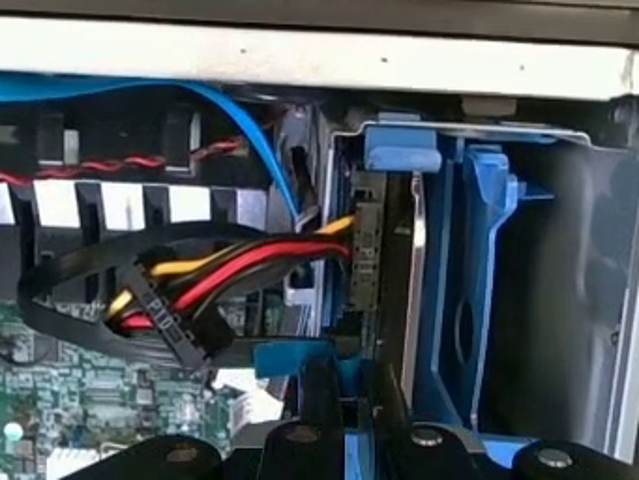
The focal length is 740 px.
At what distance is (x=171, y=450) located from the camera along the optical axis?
0.102 m

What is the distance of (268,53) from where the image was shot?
0.477 feet

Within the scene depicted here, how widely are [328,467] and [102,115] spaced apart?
0.148m

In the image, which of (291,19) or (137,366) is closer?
(291,19)

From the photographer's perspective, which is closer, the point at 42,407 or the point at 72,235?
the point at 72,235

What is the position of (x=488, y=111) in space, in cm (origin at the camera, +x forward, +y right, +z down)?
(15.7, 3.6, -2.8)

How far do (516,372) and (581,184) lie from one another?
0.068 m

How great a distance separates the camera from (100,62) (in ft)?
0.475

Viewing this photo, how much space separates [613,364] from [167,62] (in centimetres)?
12.4

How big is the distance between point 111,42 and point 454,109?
77mm

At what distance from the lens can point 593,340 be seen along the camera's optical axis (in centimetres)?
19.3

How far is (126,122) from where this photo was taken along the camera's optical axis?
0.213 m

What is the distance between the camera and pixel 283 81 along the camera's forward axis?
14.7 centimetres

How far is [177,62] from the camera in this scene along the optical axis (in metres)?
0.145

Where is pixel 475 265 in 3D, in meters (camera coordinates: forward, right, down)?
(0.207, 0.043, 0.007)

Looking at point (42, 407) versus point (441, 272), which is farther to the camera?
point (42, 407)

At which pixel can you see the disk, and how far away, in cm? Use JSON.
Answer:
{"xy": [392, 284], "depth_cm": 17.9}

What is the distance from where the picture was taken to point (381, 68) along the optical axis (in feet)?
0.483
